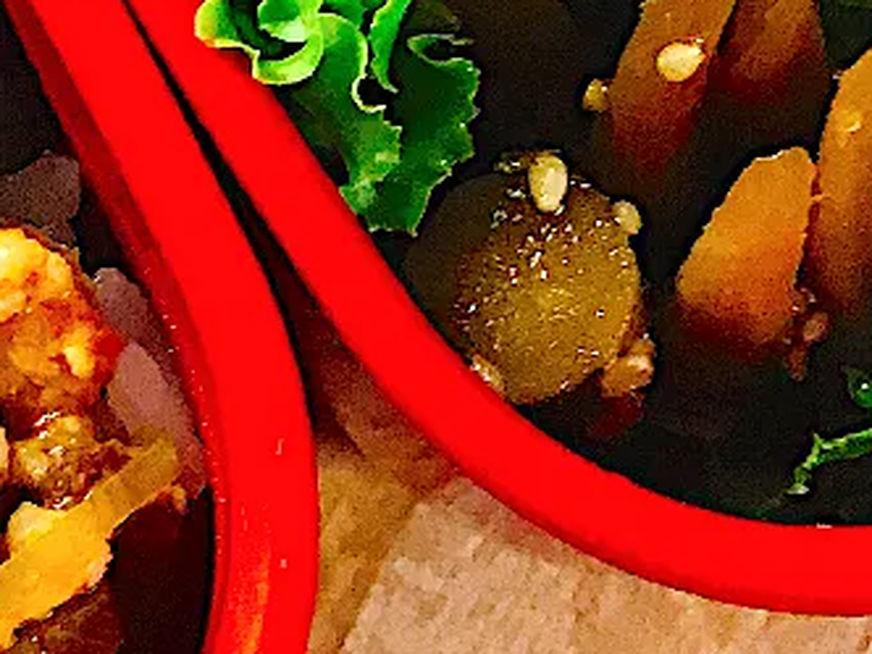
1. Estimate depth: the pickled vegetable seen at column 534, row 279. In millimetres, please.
226 mm.
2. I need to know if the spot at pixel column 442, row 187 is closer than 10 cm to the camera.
No.
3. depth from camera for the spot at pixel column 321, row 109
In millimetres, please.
225 mm.
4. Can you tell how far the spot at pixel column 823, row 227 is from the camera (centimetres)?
22.8 cm.
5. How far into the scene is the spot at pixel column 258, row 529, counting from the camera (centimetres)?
22.1 cm.
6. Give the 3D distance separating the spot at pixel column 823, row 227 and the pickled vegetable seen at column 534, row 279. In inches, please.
0.6 in.
